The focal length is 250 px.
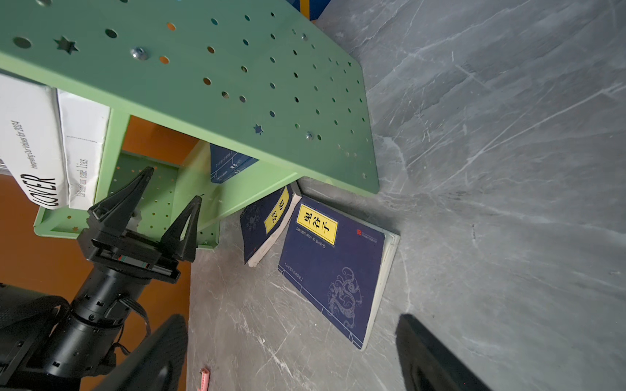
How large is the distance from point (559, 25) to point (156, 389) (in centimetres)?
35.0

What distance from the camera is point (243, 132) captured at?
0.621 feet

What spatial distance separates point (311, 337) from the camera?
35.7cm

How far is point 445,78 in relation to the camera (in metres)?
0.282

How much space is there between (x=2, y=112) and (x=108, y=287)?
171mm

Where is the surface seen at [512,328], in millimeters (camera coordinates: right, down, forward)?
(153, 96, 211)

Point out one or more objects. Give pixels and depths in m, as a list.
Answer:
- propped navy book (266, 231): 0.467 m

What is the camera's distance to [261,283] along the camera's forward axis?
47.1 cm

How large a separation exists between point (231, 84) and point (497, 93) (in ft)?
0.798

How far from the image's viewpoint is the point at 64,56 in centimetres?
11.6

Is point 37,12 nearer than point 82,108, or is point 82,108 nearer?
point 37,12

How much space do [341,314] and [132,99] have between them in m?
0.299

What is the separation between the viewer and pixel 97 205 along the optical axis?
245 millimetres

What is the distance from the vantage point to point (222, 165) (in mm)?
337

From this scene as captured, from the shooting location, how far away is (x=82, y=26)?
0.125 metres

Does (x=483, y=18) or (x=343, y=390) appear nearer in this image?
(x=483, y=18)

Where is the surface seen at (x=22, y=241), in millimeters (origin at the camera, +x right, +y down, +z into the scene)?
(-758, 114, 575)

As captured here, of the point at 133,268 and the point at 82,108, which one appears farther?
the point at 133,268
